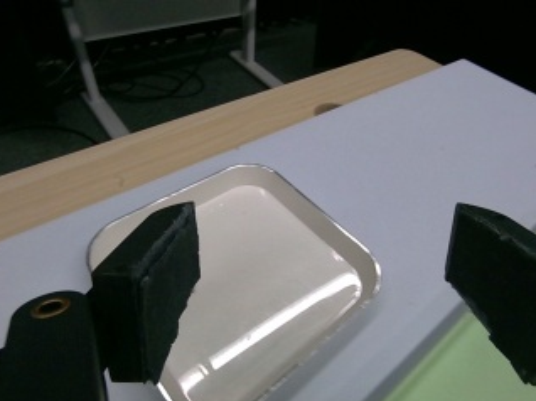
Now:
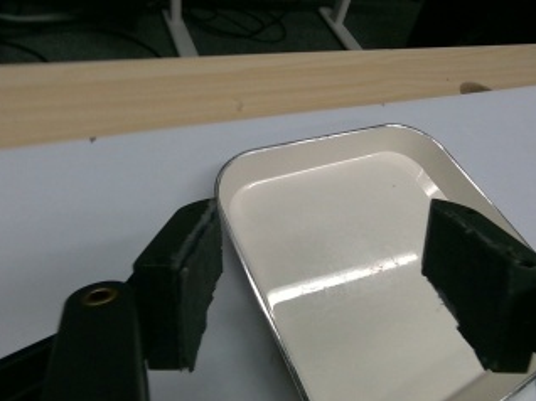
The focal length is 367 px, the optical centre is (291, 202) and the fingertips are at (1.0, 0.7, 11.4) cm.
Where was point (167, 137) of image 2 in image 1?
[53, 227]
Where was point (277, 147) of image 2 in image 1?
[136, 212]
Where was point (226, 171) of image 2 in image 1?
[94, 245]
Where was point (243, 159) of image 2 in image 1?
[108, 230]
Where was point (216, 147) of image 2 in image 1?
[92, 225]
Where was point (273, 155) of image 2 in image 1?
[133, 220]
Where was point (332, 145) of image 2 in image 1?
[184, 197]
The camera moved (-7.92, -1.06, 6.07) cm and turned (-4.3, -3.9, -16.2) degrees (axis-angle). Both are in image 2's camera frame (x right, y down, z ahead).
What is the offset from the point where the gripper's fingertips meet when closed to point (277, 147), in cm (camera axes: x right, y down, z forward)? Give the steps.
In image 1: (136, 212)
Lens distortion: small
Without the rotation = (136, 212) rotated by (4.3, 3.9, 16.2) degrees = (171, 146)
Parallax in x = 171 - 277 = -106 px
Pixels from centre = 171 - 291 = -120 px
Depth = (focal length · move right - pixels from centre · move ahead) / parallax = (367 · (-7.92) - (-120) · 6.07) / (-106) = (-2906.64 - (-728.4)) / (-106) = -2178.24 / (-106) = 20.5 cm
Right of the camera = (x - centre x) · depth / focal length = (277 - 291) · 20.5 / 367 = -0.8 cm
Down from the camera = (y - centre y) · depth / focal length = (147 - 202) · 20.5 / 367 = -3.1 cm
Offset = (right, down, depth) - fingertips = (-0.8, -3.1, 20.5) - (1.0, 0.7, 11.4) = (-1.8, -3.8, 9.1) cm
Between the fingers? no
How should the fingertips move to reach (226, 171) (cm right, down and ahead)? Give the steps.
In image 1: (94, 245)
Lens distortion: small
Without the rotation = (94, 245) rotated by (4.3, 3.9, 16.2) degrees = (125, 165)
Parallax in x = 125 - 226 = -101 px
Pixels from centre = 125 - 291 = -166 px
Depth = (focal length · move right - pixels from centre · move ahead) / parallax = (367 · (-7.92) - (-166) · 6.07) / (-101) = (-2906.64 - (-1007.62)) / (-101) = -1899.02 / (-101) = 18.8 cm
Right of the camera = (x - centre x) · depth / focal length = (226 - 291) · 18.8 / 367 = -3.3 cm
Down from the camera = (y - centre y) · depth / focal length = (171 - 202) · 18.8 / 367 = -1.6 cm
Offset = (right, down, depth) - fingertips = (-3.3, -1.6, 18.8) - (1.0, 0.7, 11.4) = (-4.3, -2.3, 7.4) cm
Between the fingers? no
